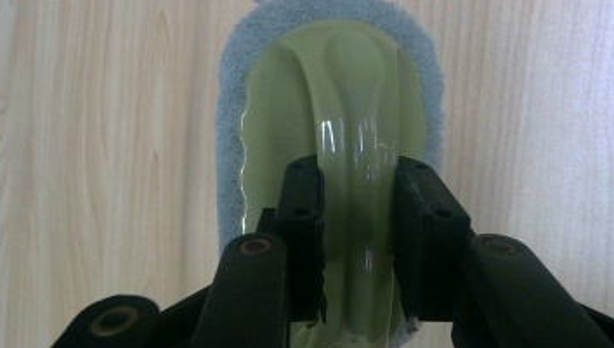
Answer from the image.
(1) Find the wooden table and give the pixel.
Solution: (562, 99)
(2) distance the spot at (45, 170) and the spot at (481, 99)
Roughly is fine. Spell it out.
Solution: thirty-four centimetres
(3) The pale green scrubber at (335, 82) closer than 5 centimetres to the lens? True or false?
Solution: false
